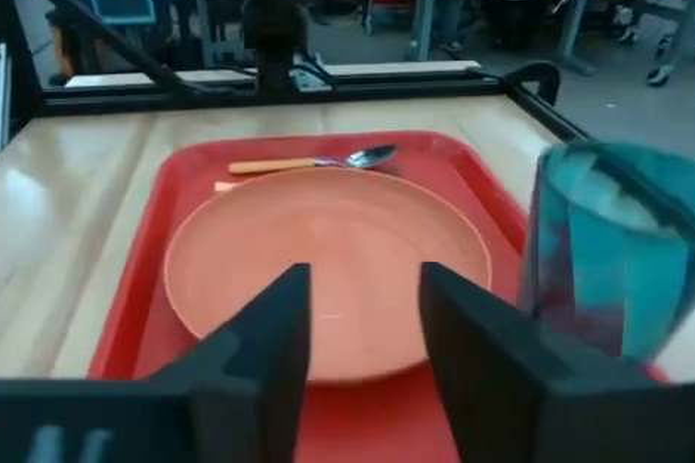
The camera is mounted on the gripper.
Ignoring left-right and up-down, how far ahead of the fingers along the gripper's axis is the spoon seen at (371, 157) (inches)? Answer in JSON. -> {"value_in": 17}
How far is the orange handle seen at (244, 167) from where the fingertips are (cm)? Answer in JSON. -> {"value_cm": 42}
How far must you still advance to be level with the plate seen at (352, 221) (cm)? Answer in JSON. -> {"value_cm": 29}
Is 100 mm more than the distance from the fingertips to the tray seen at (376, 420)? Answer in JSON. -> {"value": false}
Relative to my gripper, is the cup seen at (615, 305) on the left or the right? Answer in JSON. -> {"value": "right"}
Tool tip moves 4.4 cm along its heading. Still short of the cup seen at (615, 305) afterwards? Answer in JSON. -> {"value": true}
